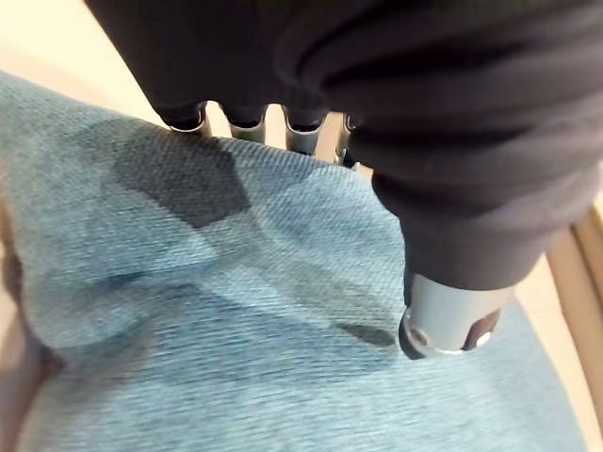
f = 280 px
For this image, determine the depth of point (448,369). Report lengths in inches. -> 5.1 inches
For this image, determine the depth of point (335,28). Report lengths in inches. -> 1.9 inches
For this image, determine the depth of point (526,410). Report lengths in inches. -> 5.4 inches
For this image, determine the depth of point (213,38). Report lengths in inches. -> 2.4 inches
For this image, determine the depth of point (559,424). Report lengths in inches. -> 5.7 inches
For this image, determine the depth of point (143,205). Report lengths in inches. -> 5.0 inches
